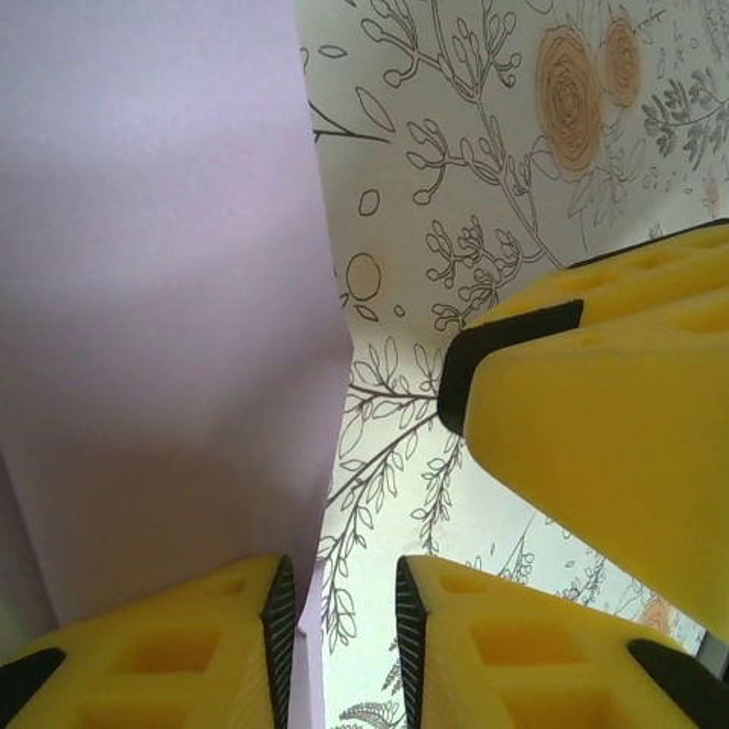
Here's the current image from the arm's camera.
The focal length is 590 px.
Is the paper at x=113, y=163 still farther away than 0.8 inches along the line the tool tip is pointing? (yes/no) No.
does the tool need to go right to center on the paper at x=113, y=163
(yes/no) No.
